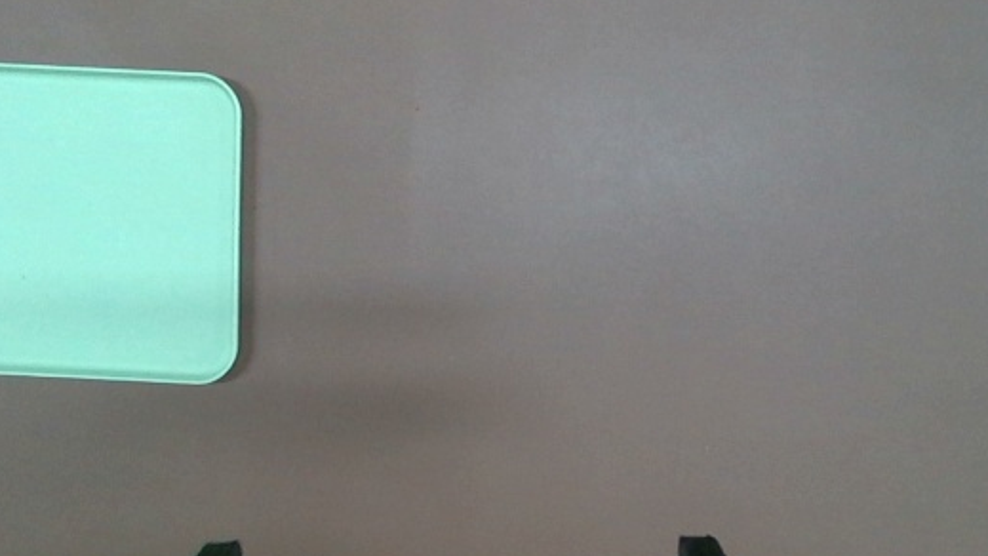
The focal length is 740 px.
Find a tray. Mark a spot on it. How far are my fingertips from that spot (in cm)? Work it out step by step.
Where the fingertips would meet: at (462, 549), depth ≈ 16.4 cm
Tray: at (69, 197), depth ≈ 62.9 cm
Forward = object depth - fingertip depth = 62.9 - 16.4 = 46.5 cm
Right of the fingertips ≈ -36.9 cm
Down from the fingertips ≈ -13.2 cm
Straight-line distance = √(forward² + right² + down²) = √(46.5² + (-36.9)² + (-13.2)²) = 60.8 cm
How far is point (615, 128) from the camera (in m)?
0.626
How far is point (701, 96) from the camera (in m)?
0.624
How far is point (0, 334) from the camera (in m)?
0.638
